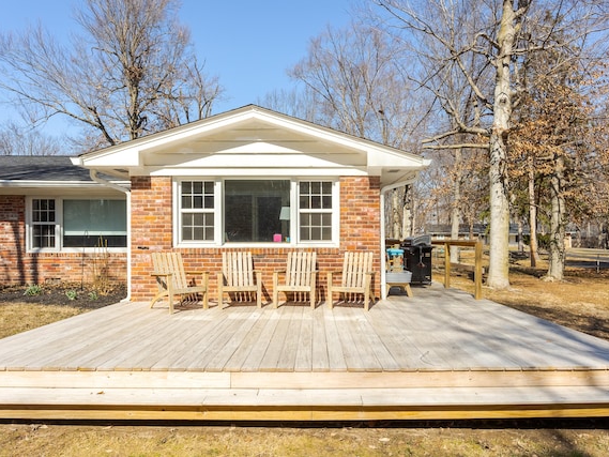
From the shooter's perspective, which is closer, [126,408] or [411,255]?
[126,408]

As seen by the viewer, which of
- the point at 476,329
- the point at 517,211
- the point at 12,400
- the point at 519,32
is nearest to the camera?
the point at 12,400

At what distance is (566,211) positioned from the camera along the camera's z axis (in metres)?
13.8

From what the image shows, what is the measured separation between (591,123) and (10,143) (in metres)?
42.1

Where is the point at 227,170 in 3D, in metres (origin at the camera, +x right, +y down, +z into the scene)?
(-1.31, -0.98, 6.29)

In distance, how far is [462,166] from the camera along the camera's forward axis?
13.0 meters

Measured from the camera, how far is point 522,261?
74.8 feet

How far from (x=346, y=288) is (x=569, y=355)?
286cm

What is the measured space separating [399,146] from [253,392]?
19.6m

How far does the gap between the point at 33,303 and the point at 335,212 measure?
6713 mm

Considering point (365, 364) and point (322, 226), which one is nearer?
point (365, 364)

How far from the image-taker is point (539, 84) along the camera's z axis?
11.3m

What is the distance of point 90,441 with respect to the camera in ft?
10.3

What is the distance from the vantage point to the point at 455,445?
3.08m

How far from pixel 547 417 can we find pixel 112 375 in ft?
12.8

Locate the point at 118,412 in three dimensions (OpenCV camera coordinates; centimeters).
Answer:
(-163, 161, 324)

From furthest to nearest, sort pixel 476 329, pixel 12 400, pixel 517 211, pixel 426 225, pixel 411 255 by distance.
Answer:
pixel 426 225 → pixel 517 211 → pixel 411 255 → pixel 476 329 → pixel 12 400

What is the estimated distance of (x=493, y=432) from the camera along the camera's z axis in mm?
3304

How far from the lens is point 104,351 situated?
12.2ft

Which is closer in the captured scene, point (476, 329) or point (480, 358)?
point (480, 358)

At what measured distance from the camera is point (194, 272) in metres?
6.33

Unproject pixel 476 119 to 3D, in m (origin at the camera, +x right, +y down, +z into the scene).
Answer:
(6.10, -3.87, 13.17)

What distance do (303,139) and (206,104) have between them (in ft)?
59.8
